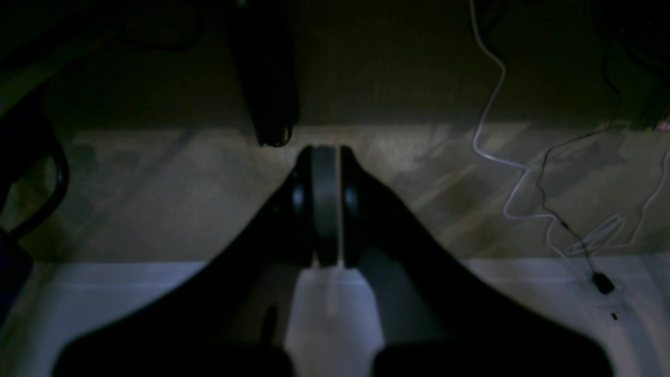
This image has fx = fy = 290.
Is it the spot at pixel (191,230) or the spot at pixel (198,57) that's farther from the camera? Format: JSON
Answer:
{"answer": "spot at pixel (191,230)"}
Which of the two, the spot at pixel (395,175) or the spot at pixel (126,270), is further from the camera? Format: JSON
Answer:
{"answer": "spot at pixel (126,270)"}
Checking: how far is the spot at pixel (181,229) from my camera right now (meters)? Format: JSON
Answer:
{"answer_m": 0.974}
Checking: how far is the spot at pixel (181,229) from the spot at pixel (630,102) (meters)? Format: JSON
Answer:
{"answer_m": 1.334}
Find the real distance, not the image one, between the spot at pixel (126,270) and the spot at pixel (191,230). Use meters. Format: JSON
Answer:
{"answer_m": 0.407}
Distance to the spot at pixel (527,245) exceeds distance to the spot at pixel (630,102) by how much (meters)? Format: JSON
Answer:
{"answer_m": 0.397}
